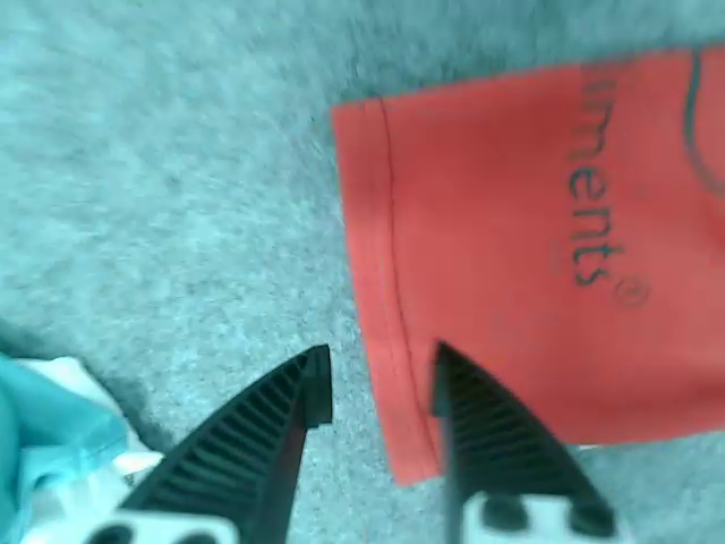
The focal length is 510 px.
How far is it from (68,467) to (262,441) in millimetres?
120

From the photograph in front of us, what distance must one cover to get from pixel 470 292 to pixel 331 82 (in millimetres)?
86

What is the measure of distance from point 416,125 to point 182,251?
0.09 m

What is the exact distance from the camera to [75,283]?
0.619ft

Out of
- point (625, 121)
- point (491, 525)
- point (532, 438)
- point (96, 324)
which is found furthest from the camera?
point (96, 324)

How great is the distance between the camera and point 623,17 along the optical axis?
0.541ft

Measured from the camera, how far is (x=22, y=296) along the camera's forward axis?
190 mm

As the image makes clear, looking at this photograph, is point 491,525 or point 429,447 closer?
point 491,525

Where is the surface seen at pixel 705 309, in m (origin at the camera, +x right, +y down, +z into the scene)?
(0.121, 0.013, 0.180)

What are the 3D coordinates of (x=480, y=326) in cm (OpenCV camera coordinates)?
(4.3, 1.9, 18.5)

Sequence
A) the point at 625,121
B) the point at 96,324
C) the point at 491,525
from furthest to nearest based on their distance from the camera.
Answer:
1. the point at 96,324
2. the point at 625,121
3. the point at 491,525

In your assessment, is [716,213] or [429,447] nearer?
[716,213]

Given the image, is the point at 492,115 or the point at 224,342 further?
the point at 224,342

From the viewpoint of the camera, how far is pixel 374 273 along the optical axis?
0.18 meters

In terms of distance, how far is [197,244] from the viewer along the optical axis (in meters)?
0.18

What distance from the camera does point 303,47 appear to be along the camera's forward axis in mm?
167

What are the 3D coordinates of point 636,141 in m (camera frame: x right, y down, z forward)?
(0.090, -0.043, 0.168)

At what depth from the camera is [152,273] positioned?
0.19 meters

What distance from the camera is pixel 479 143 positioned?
6.65 inches

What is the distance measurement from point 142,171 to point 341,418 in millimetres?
120

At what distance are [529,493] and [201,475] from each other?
0.05 meters

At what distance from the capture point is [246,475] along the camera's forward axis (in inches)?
3.45

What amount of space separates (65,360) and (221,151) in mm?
100
